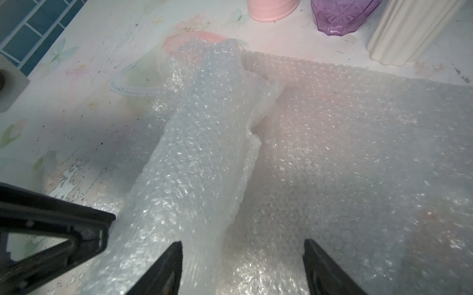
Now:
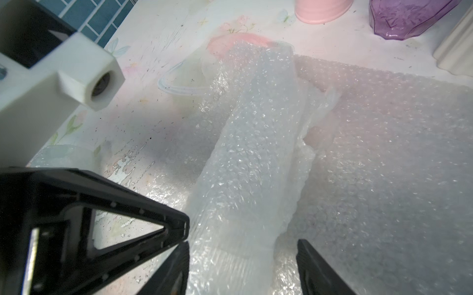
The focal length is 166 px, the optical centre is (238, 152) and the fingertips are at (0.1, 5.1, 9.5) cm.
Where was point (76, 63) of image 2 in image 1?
out of view
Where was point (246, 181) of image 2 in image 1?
[184, 173]
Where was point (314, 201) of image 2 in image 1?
[268, 191]
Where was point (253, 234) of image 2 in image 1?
[192, 229]
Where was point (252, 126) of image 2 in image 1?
[194, 118]
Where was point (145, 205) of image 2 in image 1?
[36, 215]
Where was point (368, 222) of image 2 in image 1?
[317, 205]
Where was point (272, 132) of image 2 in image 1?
[214, 122]
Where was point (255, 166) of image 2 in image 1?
[195, 158]
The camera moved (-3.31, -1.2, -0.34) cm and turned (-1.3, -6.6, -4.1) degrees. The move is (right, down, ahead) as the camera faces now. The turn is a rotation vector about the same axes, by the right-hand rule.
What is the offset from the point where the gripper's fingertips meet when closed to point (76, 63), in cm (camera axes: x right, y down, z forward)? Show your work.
Same point in image 1: out of view, so can't triangulate
Depth by eye: about 9.0 cm
Right of the camera: about -8.8 cm
Down from the camera: about -4.5 cm
From the fingertips = (right, down, depth) - fingertips = (-8.8, -4.5, 9.0) - (0.1, 5.1, 9.5) = (-8.9, -9.6, -0.5) cm
Between the fingers? no
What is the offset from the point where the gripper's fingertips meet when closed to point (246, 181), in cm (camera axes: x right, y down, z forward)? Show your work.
Same point in image 1: (184, 173)
Lens distortion: small
With the camera's turn undone = (184, 173) rotated by (1.3, 6.6, 4.1) degrees = (203, 165)
Parallax in x = 203 - 246 = -43 px
Pixels from centre = 203 - 238 = -35 px
Depth = (focal length * move right - pixels from centre * move ahead) / parallax = (166 * (-3.31) - (-35) * (-0.34)) / (-43) = (-549.46 - 11.9) / (-43) = -561.36 / (-43) = 13.1 cm
Right of the camera: about 0.7 cm
Down from the camera: about 2.1 cm
From the fingertips = (right, down, depth) - fingertips = (0.7, 2.1, 13.1) - (0.1, 5.1, 9.5) = (0.6, -3.0, 3.6) cm
Between the fingers? no
